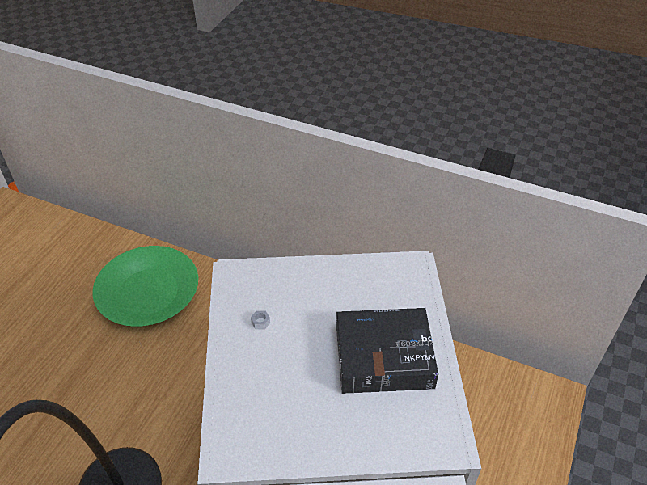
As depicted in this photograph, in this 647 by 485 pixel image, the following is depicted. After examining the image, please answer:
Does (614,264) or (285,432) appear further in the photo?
(614,264)

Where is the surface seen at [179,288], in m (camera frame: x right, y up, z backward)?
(-0.251, -0.081, -1.202)

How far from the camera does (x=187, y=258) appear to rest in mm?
1228

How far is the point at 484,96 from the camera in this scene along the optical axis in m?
3.213

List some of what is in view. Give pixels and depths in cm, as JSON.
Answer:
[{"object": "plate", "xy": [145, 285], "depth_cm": 121.0}]

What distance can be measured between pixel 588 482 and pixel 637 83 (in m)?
2.106

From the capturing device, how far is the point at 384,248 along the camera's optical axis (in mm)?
1117

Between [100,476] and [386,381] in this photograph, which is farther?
[100,476]

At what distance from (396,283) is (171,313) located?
565 millimetres

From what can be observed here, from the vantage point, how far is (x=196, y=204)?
124.2cm

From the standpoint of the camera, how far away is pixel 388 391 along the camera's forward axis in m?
0.609

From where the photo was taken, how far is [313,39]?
355.9 cm

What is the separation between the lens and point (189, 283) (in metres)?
1.199

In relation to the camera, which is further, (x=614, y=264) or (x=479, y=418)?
(x=479, y=418)

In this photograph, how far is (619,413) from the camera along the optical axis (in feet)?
6.855

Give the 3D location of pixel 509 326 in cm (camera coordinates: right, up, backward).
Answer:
(30.5, -13.8, -112.4)

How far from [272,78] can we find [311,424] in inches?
113.92

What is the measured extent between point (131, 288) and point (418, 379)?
0.739 m
